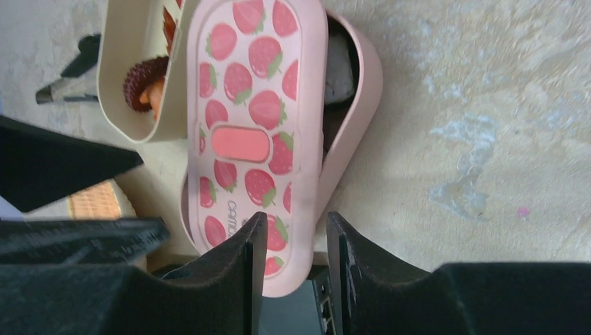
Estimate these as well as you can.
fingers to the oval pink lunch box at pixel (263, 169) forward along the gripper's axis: 39 millimeters
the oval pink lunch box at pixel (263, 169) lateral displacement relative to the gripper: 20 millimeters left
